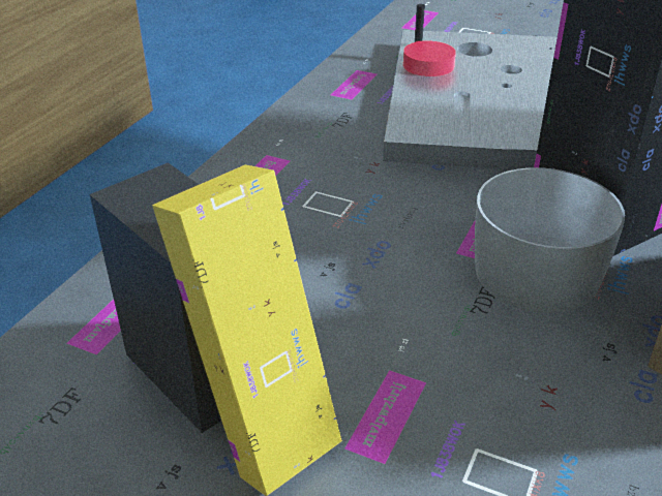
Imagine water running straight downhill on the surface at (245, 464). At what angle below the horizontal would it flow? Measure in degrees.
90°

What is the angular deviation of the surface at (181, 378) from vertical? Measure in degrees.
0°

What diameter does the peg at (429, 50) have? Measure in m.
0.04 meters

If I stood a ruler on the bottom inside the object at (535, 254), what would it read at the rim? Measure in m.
0.05 meters

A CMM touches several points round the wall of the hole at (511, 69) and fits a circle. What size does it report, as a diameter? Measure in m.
0.02 meters

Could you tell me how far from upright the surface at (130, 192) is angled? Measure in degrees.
90°

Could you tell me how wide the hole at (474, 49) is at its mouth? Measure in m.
0.03 meters

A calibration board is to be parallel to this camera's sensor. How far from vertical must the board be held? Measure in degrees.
37°

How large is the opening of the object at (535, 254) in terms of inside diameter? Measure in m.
0.08 meters

